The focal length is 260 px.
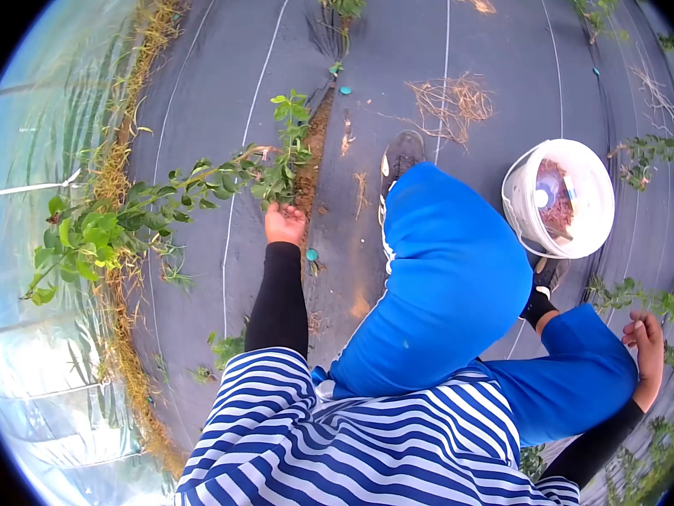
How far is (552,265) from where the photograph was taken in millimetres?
514

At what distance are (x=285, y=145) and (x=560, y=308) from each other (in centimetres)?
85.4

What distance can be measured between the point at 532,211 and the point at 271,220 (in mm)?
519

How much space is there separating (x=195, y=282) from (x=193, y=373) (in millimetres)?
439

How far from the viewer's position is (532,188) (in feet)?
1.251

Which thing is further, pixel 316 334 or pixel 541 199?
pixel 316 334

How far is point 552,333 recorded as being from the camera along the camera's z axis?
381 mm

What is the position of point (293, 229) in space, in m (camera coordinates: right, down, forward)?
(-0.087, -0.047, 0.512)

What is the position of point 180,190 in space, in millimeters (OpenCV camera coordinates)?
(-288, -114, 402)

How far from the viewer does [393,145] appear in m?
0.575

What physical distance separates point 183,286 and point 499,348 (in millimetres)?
1067

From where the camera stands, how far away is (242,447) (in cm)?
15.4

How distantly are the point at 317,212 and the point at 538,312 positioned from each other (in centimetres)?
62.6

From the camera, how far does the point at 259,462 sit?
141 mm

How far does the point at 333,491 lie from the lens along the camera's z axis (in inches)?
5.24

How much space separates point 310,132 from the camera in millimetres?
645

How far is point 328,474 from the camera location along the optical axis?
0.147m

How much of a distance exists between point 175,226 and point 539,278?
1.115 metres

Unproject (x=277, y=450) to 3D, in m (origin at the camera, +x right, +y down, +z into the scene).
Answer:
(-0.051, 0.158, 0.160)
